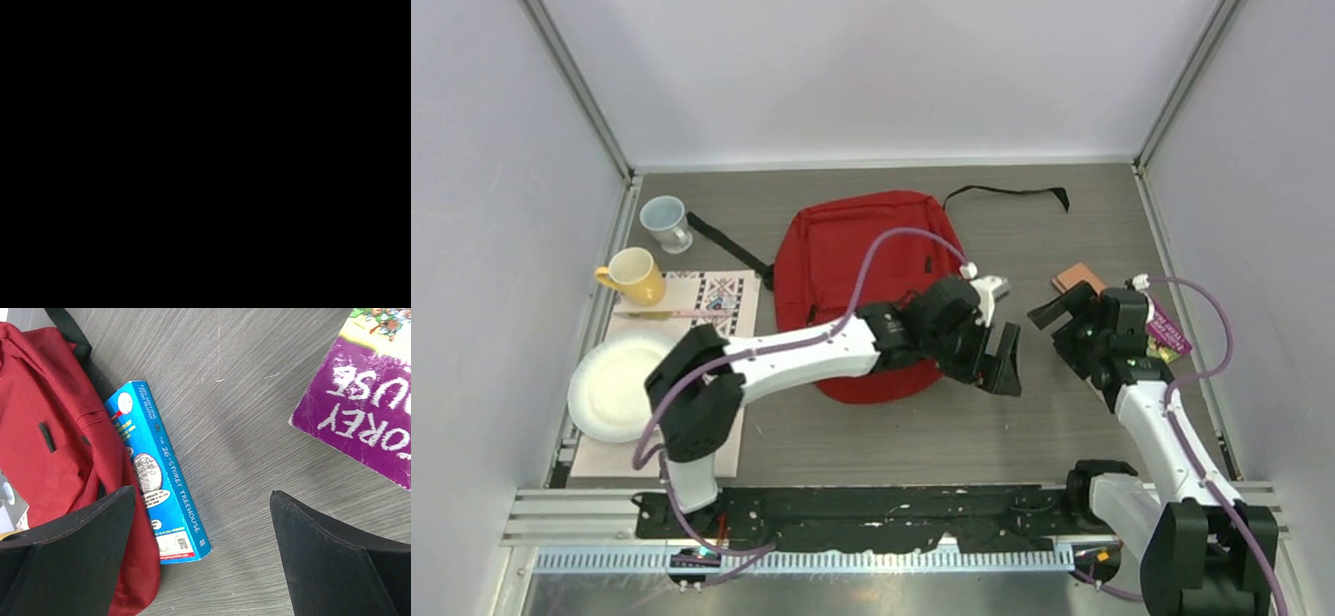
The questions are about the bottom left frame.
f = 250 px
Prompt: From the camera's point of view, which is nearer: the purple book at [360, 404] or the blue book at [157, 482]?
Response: the purple book

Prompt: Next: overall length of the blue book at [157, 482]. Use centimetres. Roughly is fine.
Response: 20 centimetres

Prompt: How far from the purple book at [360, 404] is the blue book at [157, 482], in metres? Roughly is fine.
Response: 0.19 metres

